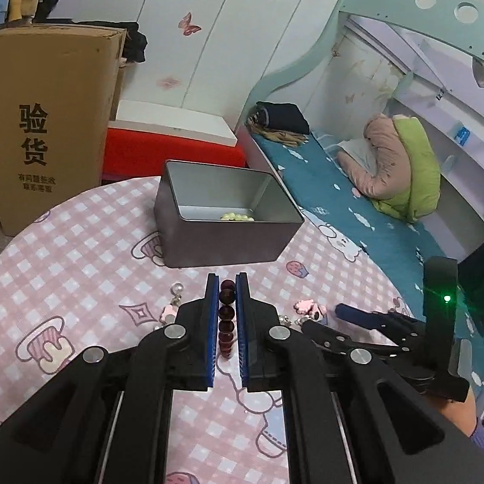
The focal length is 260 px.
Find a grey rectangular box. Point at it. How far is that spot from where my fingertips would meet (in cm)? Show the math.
Where the fingertips would meet: pixel (229, 284), depth ≈ 13.1 cm
Grey rectangular box: pixel (196, 193), depth ≈ 32.5 cm
Forward = object depth - fingertip depth = 32.5 - 13.1 = 19.4 cm
Right of the fingertips ≈ -4.1 cm
Down from the fingertips ≈ -6.1 cm
Total distance = √(forward² + right² + down²) = √(19.4² + (-4.1)² + (-6.1)²) = 20.7 cm
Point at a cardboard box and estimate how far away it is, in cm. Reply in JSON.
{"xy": [48, 80], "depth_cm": 54.5}
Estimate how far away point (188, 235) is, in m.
0.234
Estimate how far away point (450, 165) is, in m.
1.288
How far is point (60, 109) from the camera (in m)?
0.623
